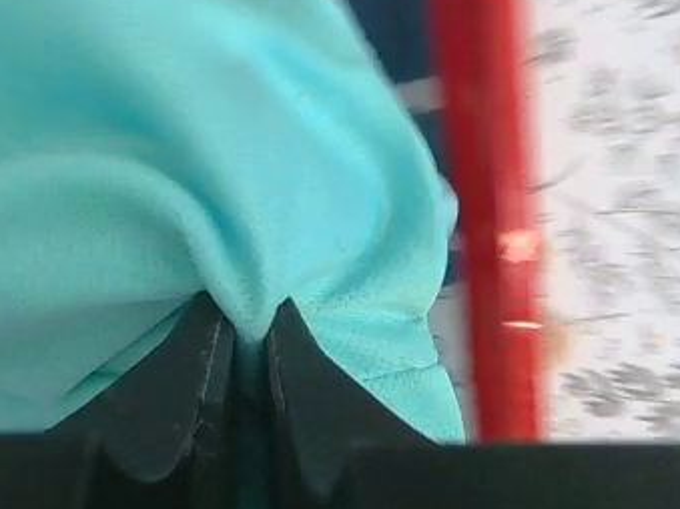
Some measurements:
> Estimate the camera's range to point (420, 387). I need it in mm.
Approximately 133mm.
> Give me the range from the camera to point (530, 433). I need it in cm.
Somewhere near 29.6cm.
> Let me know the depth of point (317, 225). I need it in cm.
It's roughly 12.4cm from the lens.
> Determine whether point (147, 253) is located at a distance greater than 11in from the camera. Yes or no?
no
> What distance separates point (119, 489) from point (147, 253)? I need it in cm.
I'd say 7.8cm.
